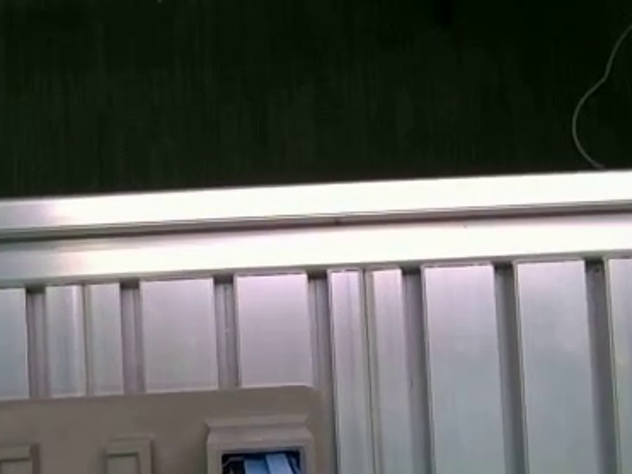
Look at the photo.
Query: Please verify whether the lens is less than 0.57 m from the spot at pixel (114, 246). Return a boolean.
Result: True
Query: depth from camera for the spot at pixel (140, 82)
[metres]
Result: Roughly 1.071 m from the viewpoint.
